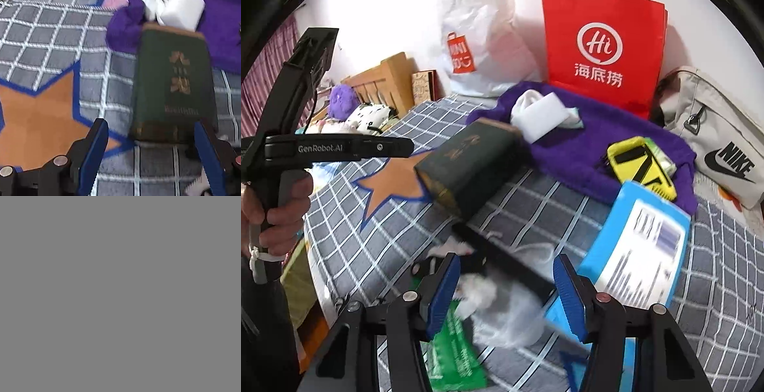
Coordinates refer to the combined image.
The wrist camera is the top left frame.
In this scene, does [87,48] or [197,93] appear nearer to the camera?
[197,93]

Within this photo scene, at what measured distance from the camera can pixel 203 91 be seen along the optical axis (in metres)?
0.169

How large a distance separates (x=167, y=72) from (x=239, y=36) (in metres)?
0.227

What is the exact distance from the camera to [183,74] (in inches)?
6.93

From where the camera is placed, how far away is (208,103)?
0.541 feet

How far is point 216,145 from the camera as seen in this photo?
8.1 cm

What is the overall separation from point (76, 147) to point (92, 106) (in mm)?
123

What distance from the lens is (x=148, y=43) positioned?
19.2 centimetres

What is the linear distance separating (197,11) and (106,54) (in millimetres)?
154

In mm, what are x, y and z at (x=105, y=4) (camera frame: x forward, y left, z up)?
(300, 29, 155)

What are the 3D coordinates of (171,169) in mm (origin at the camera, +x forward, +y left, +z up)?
(195, -52, -78)

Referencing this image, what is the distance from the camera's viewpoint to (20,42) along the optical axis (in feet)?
0.821

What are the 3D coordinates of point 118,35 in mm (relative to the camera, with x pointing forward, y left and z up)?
(232, 3, 77)

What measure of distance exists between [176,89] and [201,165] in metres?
0.099

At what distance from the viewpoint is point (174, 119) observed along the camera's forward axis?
15.6cm

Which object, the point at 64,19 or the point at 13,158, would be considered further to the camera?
the point at 64,19

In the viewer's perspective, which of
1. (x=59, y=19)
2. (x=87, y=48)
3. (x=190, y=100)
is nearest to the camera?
(x=190, y=100)

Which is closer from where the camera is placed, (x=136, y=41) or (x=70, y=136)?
(x=70, y=136)

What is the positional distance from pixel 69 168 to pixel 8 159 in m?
0.148

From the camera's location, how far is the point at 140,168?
0.640 feet

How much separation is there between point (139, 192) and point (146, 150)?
47 millimetres

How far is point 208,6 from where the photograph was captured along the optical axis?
323 mm

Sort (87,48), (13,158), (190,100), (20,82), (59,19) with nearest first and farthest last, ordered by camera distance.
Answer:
(190,100) → (13,158) → (20,82) → (87,48) → (59,19)
